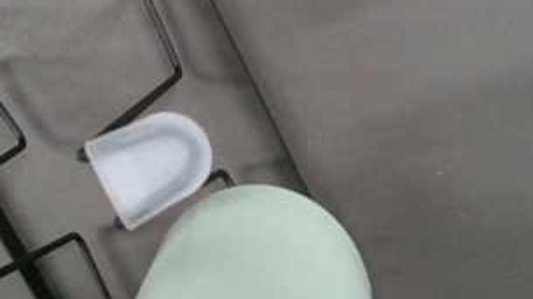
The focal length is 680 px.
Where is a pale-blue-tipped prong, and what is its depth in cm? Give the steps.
Location: (147, 166)
Edges: (104, 189), (206, 136)
Span in pixels = √((206 - 104)² + (189 - 136)²) = 115 px
Real span ≈ 2.4 cm
Distance = focal length · real span / span in pixels = 680 · 2.4 / 115 = 14.2 cm
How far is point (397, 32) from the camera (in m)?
0.28
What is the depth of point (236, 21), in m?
0.28
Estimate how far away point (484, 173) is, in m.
0.30
